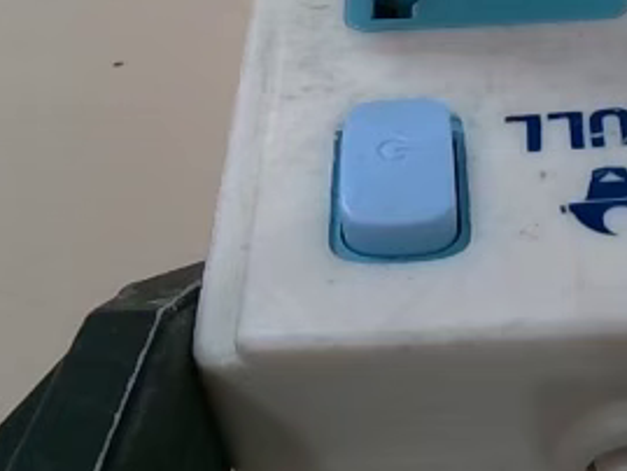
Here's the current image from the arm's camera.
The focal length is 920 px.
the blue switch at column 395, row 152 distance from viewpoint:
85 mm
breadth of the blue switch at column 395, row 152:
11 mm
